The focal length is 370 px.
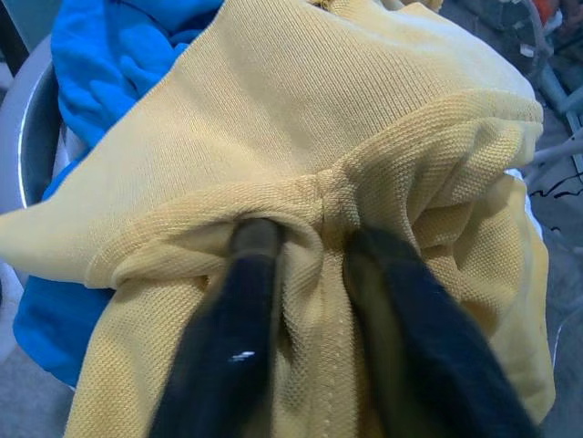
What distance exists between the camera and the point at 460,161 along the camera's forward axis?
87 mm

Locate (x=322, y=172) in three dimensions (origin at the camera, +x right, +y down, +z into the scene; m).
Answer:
(0.007, -0.012, 0.095)

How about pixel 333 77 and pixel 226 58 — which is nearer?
pixel 333 77

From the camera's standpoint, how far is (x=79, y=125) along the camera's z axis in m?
0.160

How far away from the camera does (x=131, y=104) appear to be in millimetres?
155

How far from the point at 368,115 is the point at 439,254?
4.6cm

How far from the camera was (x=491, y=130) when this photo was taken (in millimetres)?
90

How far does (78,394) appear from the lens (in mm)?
88

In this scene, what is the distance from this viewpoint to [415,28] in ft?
0.389

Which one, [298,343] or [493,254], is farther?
[493,254]

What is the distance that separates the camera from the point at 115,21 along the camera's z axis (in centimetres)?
17.0

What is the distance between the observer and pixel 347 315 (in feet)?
0.284

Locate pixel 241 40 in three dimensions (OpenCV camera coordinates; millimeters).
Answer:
(-18, -59, 122)

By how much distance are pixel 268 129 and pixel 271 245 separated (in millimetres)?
45

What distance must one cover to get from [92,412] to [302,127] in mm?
89

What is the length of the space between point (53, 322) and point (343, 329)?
105 millimetres

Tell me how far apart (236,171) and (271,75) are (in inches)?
1.29

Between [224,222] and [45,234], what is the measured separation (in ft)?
0.209

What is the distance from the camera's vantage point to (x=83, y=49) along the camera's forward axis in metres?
0.167

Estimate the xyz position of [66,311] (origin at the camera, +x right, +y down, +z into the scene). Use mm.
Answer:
(-79, 32, 126)

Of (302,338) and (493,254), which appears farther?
(493,254)
